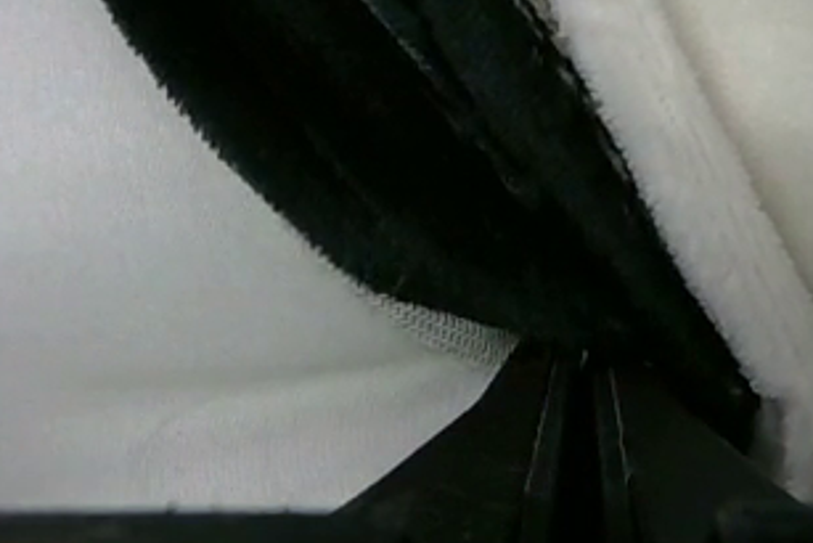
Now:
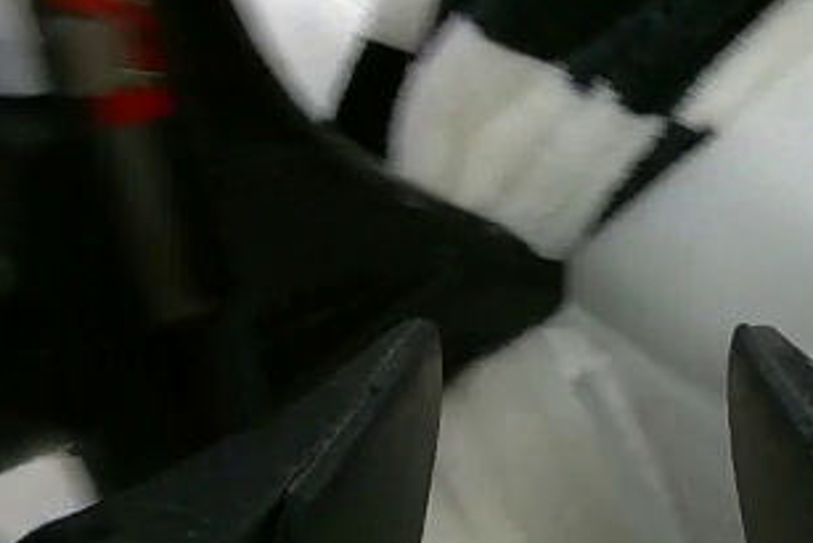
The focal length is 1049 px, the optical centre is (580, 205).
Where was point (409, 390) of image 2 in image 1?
on the gripper
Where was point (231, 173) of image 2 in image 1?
out of view
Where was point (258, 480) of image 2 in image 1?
on the gripper
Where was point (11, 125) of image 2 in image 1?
out of view
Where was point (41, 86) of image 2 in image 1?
out of view
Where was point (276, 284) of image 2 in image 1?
out of view
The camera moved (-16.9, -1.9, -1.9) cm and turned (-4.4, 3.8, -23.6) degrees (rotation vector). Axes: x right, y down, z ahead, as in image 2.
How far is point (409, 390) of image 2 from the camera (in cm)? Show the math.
In image 1: it moves with the camera, so can't triangulate
Estimated depth ≈ 12.8 cm
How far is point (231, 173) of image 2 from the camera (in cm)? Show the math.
In image 1: out of view, so can't triangulate
Estimated depth ≈ 14.6 cm
